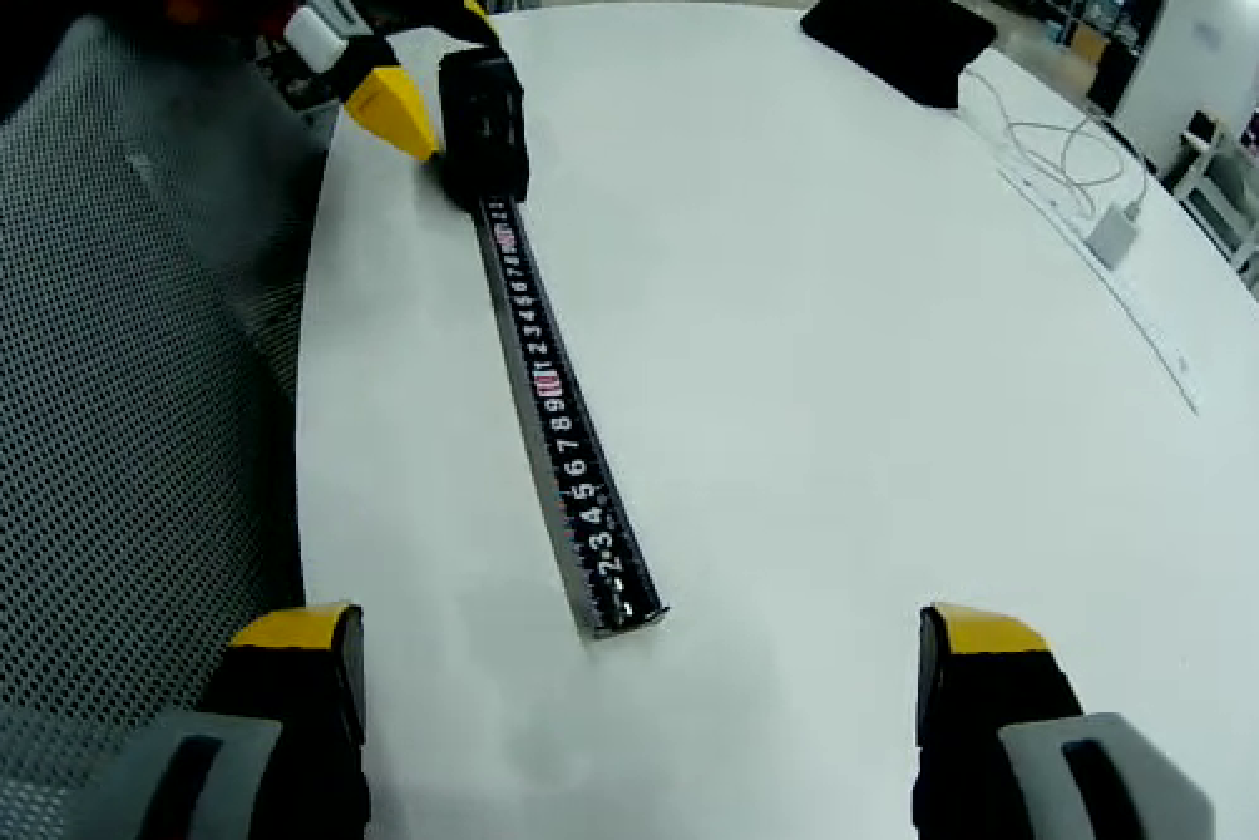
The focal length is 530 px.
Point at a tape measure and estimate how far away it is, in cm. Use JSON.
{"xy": [613, 595], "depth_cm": 16.4}
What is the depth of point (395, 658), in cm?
15.9
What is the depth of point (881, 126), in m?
0.419
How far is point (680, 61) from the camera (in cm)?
46.1
